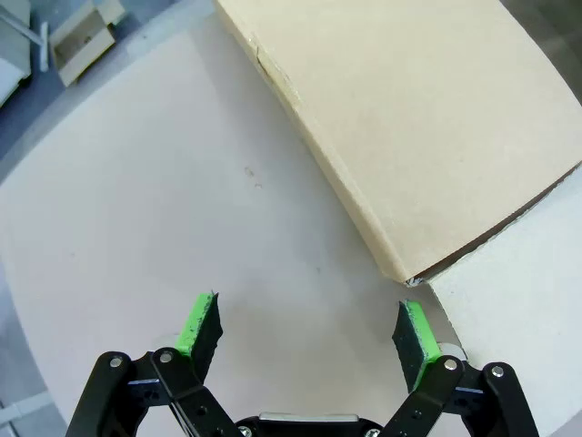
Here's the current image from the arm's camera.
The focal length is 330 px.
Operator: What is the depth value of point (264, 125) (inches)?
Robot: Roughly 10.1 inches.
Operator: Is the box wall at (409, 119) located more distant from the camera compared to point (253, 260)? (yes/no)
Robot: No.
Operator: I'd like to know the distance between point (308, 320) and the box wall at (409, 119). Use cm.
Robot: Roughly 16.0 centimeters.
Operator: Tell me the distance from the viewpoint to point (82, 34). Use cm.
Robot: Roughly 103.4 centimeters.
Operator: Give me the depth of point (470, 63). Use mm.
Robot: Roughly 129 millimeters.
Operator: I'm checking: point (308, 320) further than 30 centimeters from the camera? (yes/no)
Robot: No.
